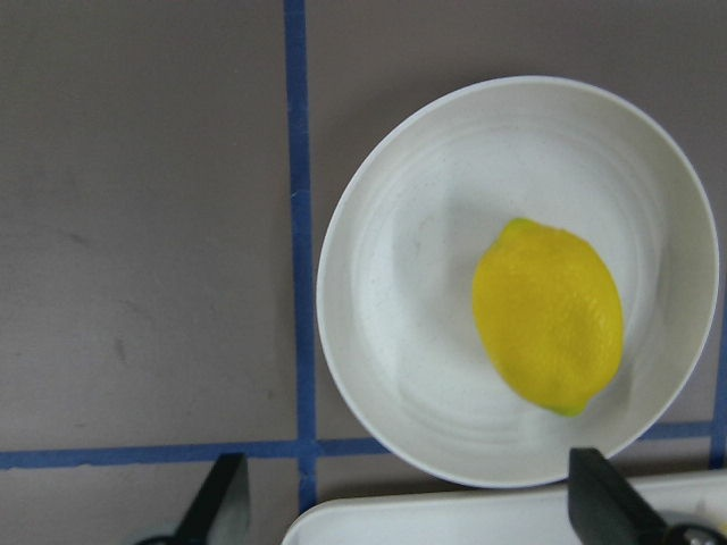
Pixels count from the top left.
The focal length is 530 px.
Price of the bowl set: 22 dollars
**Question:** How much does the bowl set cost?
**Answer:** The bowl set costs 22 dollars.

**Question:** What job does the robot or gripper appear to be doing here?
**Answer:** It seems to be picking up or placing an item in a round dish.

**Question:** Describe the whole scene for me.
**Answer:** A yellow lemon sits in a round white bowl on a grey-brown surface marked with blue lines. Part of another white object shows along the bottom edge. Two dark gripper fingers reach into view from below.

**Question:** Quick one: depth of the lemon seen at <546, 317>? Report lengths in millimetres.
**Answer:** 218 mm

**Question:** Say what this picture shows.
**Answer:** The picture shows a lemon in a white bowl on a grey-brown surface with blue lines, seen from above a gripper.

